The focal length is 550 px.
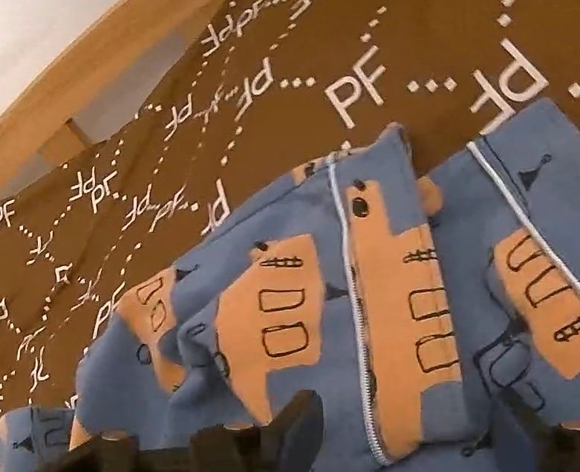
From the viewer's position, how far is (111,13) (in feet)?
1.530

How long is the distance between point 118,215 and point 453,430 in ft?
1.130

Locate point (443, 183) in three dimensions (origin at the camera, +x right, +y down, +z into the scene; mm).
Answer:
(56, -20, 196)

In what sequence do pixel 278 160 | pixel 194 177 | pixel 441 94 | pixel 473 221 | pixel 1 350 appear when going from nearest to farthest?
pixel 473 221
pixel 441 94
pixel 278 160
pixel 194 177
pixel 1 350

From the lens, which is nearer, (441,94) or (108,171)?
(441,94)

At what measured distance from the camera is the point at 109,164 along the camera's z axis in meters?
0.476

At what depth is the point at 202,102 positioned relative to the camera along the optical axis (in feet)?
1.295

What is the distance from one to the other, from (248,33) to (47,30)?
30.7 cm

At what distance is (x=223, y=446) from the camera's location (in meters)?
0.088

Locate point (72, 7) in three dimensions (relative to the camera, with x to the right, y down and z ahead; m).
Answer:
(-0.239, -0.238, 0.518)

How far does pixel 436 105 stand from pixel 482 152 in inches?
1.34

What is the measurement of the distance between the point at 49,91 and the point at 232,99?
277 mm

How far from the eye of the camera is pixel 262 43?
320 mm

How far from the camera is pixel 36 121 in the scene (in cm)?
50.5

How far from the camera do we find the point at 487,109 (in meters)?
0.192

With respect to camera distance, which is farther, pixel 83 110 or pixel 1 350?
pixel 83 110

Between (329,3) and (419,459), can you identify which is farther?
(329,3)

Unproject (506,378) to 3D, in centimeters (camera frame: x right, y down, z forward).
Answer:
(6.0, 4.1, 14.4)

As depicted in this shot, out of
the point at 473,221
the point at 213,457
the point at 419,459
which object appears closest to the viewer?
the point at 213,457

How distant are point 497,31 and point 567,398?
139 mm

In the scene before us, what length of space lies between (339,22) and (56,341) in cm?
27.5

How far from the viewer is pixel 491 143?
18.6cm

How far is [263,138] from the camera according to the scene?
0.274 metres
